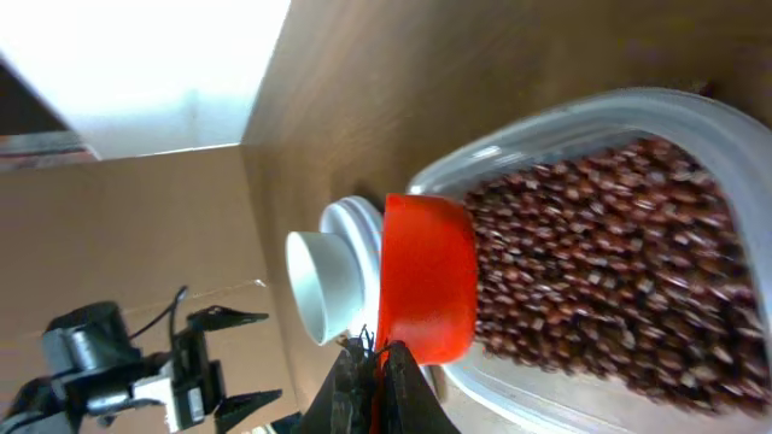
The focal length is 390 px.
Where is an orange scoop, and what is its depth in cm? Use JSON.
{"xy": [427, 314], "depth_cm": 11.4}
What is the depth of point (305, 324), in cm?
43.9
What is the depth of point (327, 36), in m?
0.458
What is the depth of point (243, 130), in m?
1.073
